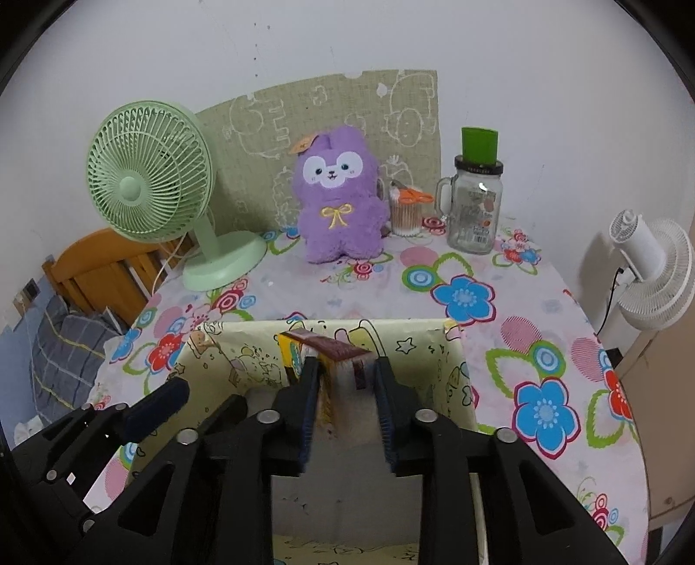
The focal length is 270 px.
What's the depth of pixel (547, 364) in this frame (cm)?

It's about 21.5cm away.

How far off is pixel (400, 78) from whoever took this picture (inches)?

Its depth is about 12.7in.

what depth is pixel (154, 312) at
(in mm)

Estimated at 377mm.

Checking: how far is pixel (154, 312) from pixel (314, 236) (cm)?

30.8cm or so.

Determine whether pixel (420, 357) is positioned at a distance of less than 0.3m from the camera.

yes

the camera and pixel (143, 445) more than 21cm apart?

no

